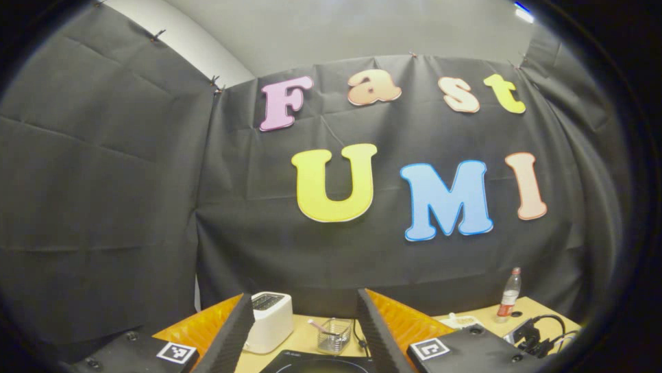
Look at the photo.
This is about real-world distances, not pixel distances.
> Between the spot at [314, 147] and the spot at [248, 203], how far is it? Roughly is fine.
roughly 394 mm
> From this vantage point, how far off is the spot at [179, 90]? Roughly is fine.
roughly 925 mm
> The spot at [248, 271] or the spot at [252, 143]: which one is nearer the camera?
the spot at [248, 271]
